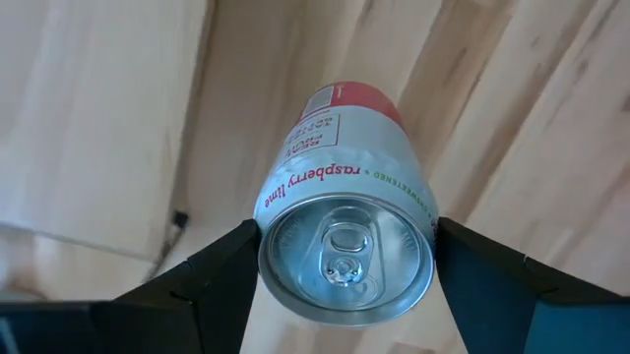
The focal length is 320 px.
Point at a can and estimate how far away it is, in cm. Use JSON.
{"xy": [346, 207], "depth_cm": 9.7}
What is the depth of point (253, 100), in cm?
20.8
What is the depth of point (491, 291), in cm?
7.3
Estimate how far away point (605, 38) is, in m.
0.196
